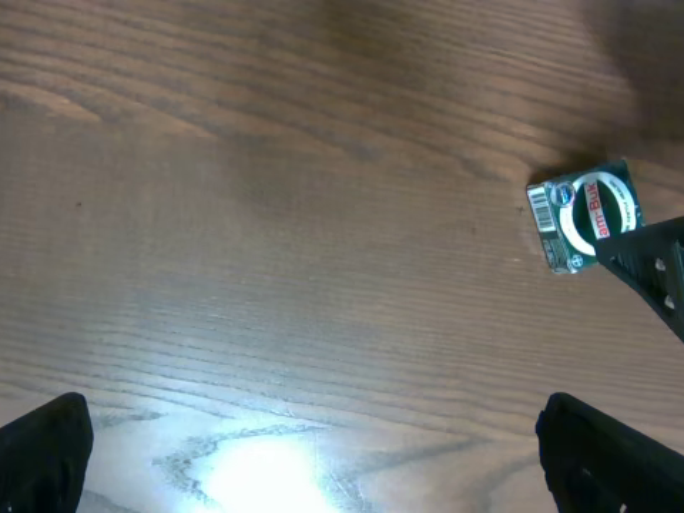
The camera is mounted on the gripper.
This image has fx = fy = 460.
[INFO] the teal packet at x=586, y=208 along-axis offset from fingertips: 0.221 metres
[INFO] the teal packet at x=586, y=208 left-right relation to gripper: right
